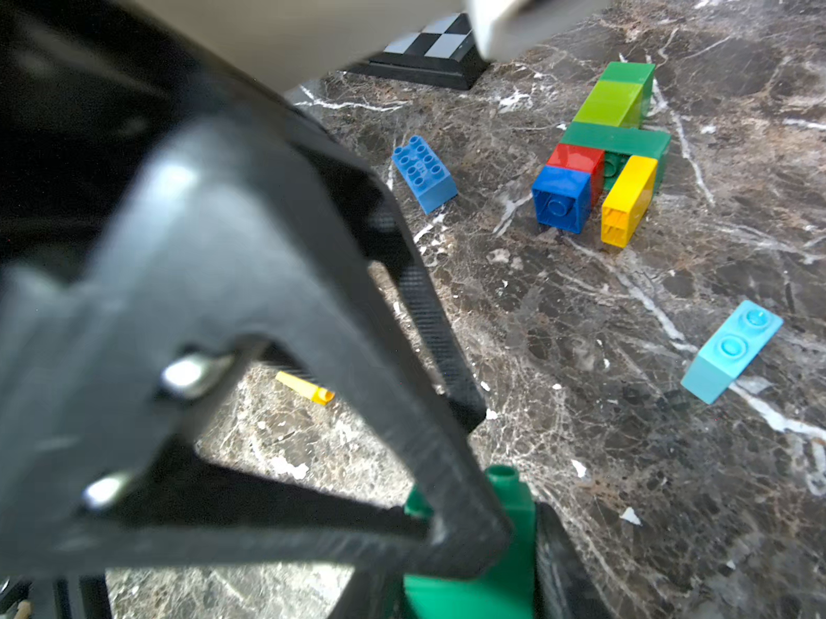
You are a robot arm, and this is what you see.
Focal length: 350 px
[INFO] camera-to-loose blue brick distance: 286 mm
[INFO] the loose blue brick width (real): 33 mm
